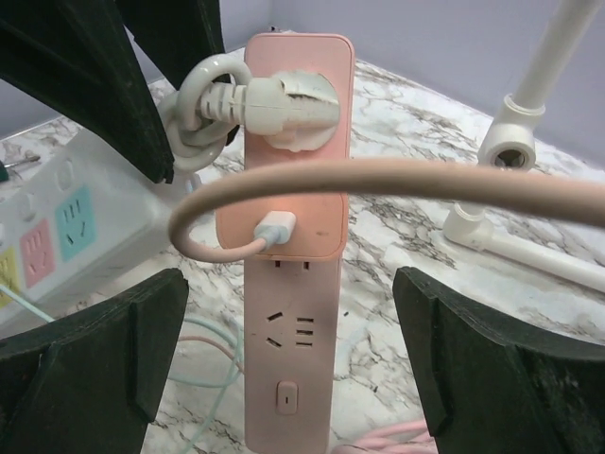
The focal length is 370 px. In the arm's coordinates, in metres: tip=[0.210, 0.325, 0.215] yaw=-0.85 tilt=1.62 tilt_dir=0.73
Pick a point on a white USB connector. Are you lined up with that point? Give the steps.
White USB connector: at (276, 227)
Going straight down, the gripper lands at: (288, 302)
Error right in the image ≈ -0.006 m
Error up in the image ≈ 0.005 m
Image right, in the arm's axes = (cos(yaw), sin(yaw)) = (cos(-0.85), sin(-0.85)) = (0.660, -0.751)
Image up, in the arm's axes = (-sin(yaw), cos(yaw)) = (0.751, 0.660)
Move = error right * image right + error up * image up = -0.006 * (0.660, -0.751) + 0.005 * (0.751, 0.660) = (0.000, 0.008) m
New position = tip + move = (0.210, 0.325) + (0.000, 0.008) = (0.210, 0.333) m
Distance to move = sqrt(0.000^2 + 0.008^2) = 0.008 m
Lined up (within 0.02 m)? 0.008 < 0.02, so yes
